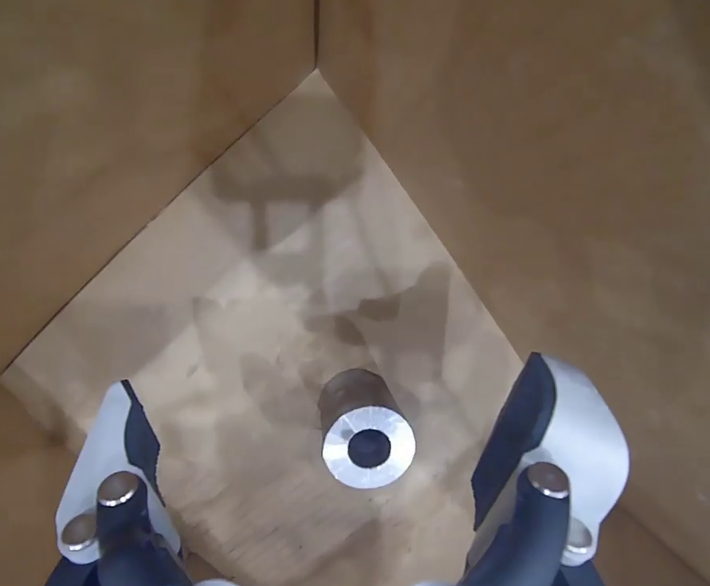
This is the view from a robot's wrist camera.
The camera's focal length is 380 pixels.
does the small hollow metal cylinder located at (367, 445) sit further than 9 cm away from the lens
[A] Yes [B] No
A
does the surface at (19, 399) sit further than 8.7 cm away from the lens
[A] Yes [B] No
A
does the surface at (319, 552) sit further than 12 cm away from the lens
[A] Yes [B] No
A
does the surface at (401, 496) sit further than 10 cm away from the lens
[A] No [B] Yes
B
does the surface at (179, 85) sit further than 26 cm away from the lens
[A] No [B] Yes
A
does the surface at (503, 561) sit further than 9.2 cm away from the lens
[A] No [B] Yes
A
